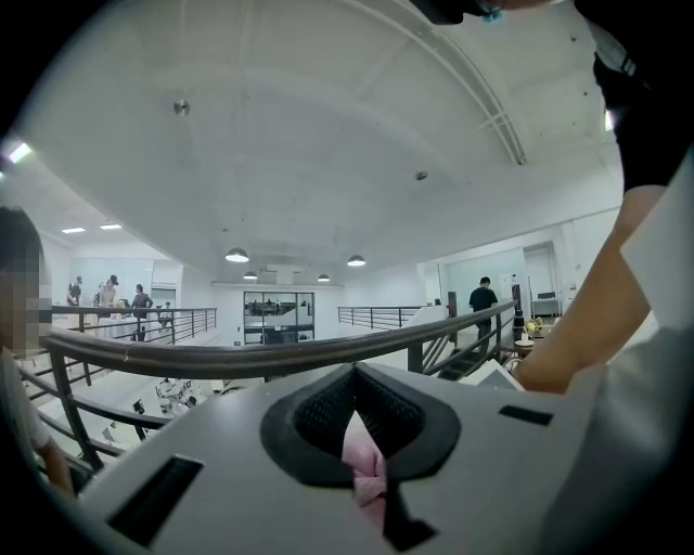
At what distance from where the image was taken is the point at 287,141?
2.049 metres

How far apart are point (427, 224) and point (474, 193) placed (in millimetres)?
1312

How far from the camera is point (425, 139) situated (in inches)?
78.70

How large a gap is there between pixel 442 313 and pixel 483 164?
3.200 meters

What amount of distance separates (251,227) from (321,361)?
203.25 inches

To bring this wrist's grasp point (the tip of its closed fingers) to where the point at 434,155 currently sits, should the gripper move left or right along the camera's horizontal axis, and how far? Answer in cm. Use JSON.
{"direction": "right", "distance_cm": 150.6}

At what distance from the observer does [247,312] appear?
22.377 feet

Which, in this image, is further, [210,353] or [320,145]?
[320,145]

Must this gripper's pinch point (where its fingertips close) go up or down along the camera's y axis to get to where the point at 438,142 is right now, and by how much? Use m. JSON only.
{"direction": "up", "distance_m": 2.333}

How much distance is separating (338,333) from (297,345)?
7800 mm

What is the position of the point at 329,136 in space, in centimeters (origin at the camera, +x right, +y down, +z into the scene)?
(-30.2, -224.2, 203.8)

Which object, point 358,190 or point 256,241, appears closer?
point 358,190

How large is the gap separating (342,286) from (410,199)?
5.289 metres

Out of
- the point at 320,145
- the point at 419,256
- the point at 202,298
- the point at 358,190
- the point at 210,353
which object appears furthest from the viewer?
the point at 202,298

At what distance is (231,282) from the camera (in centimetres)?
639.4

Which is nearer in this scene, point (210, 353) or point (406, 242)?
point (210, 353)

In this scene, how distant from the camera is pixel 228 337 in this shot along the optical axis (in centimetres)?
614.1

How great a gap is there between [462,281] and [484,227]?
254.3 cm

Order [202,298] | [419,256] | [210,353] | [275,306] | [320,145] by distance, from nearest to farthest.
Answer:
[210,353], [320,145], [419,256], [202,298], [275,306]

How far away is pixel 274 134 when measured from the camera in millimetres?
1888

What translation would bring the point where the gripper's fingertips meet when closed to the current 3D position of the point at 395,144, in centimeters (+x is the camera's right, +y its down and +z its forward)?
(75.1, -228.4, 206.4)

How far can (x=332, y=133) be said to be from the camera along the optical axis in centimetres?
200.5

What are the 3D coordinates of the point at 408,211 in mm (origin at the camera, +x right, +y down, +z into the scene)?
(1619, -1882, 4129)

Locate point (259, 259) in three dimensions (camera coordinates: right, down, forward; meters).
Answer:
(-3.857, -0.926, 6.581)

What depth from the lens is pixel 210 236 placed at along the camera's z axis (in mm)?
4172

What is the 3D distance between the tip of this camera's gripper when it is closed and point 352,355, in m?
0.418

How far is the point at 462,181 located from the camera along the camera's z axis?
110.32 inches
